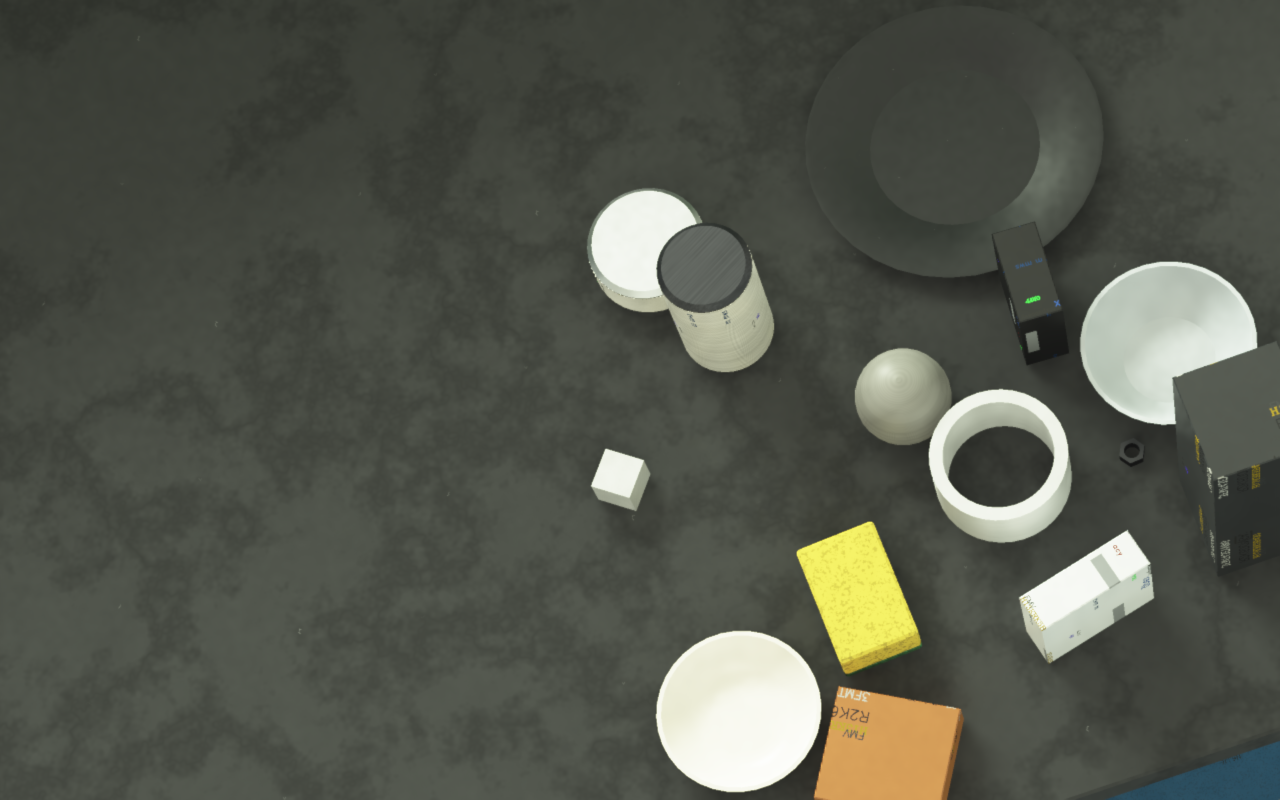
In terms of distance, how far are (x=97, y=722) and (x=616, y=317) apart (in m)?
0.47

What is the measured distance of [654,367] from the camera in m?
2.50

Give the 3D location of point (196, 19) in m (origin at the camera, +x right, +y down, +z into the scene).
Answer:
(-0.335, -0.288, 2.657)

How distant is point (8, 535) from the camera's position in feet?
8.31

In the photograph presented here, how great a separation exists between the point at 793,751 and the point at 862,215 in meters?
0.39

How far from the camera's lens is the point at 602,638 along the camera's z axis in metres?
2.43

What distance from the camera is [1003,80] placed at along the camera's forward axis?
2523 mm

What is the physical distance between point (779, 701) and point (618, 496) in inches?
7.22

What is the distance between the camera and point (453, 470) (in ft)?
8.18

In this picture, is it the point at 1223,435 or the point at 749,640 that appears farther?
the point at 749,640

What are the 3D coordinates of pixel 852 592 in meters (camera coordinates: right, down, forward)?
(0.144, 0.130, 2.374)

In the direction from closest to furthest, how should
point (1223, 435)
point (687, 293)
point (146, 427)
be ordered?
point (1223, 435), point (687, 293), point (146, 427)

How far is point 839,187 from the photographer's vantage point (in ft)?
8.22

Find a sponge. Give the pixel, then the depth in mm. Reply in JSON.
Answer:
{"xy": [859, 599], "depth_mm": 2371}

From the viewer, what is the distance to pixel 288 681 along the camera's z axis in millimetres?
2457

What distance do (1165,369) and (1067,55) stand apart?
246 millimetres

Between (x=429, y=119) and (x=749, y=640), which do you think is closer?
(x=749, y=640)

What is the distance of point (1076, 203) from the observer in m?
2.47
